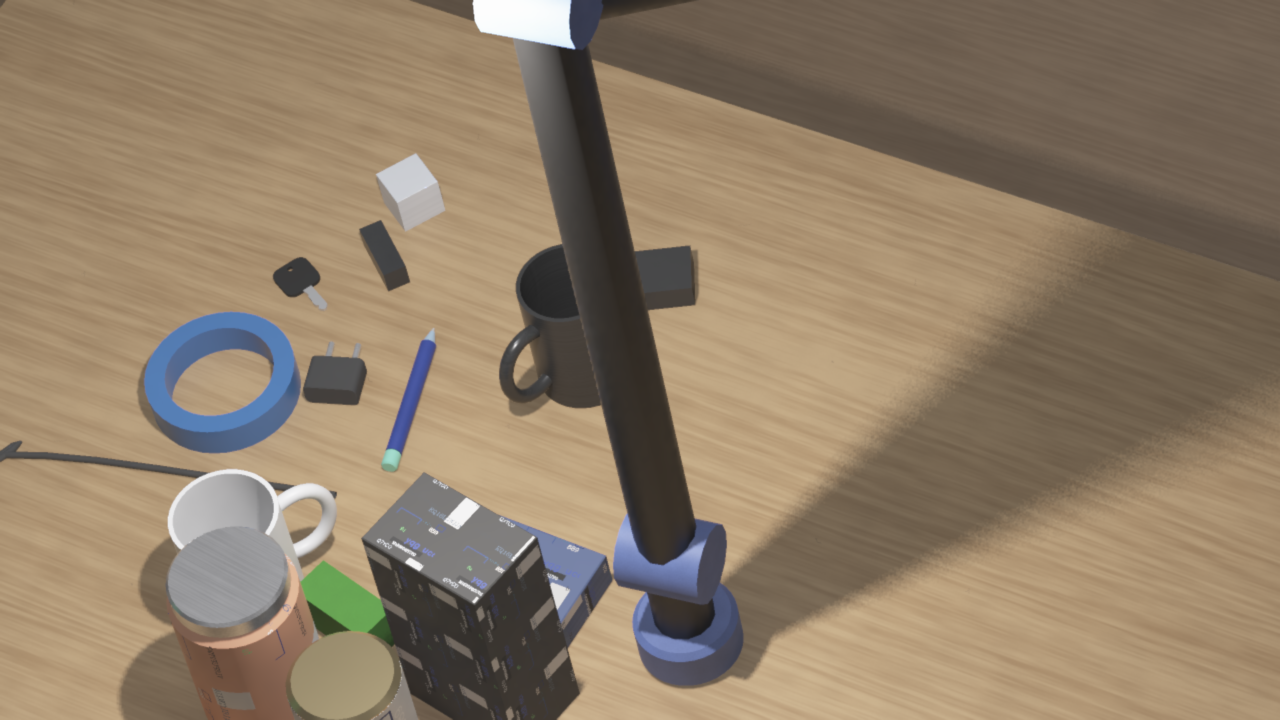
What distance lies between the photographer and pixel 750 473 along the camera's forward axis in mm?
3411

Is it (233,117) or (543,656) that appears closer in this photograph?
(543,656)

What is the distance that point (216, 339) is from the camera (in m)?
3.53

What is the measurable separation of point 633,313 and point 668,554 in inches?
9.18

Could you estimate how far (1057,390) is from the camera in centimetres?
341.7

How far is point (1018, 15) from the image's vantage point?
452.5 cm

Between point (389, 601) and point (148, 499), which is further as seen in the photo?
point (148, 499)

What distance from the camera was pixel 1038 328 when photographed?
135.88 inches

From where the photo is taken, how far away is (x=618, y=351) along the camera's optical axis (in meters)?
3.06

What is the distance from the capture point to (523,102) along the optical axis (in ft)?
11.96

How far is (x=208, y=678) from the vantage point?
3276 millimetres

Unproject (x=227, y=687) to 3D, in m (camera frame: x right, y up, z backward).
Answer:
(-0.263, -0.209, -3.276)

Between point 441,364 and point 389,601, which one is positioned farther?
point 441,364

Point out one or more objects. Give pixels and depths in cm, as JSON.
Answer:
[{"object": "jar", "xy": [238, 621], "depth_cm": 322.7}, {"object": "block", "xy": [384, 255], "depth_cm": 355.2}]

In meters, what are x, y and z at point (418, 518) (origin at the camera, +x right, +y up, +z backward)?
(-0.138, -0.099, -3.208)

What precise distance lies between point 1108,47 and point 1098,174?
145 millimetres

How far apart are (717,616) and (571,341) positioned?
22.9cm

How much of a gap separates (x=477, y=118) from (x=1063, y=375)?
0.49 meters
